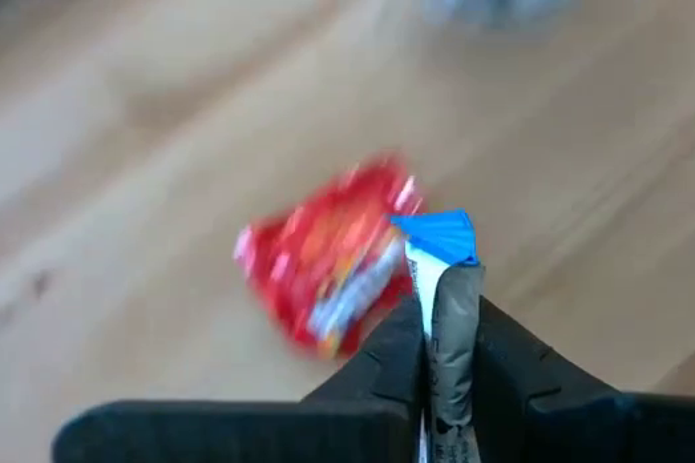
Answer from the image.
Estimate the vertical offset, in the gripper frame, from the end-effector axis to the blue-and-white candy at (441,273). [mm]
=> From the hand camera's perspective, the blue-and-white candy at (441,273) is offset from the gripper centerline by 22 mm up.
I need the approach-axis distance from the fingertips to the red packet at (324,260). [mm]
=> Along where the gripper points, the separation between its tips and the red packet at (324,260) is 68 mm.
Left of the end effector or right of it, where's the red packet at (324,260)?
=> To center on the red packet at (324,260), the arm must translate left.
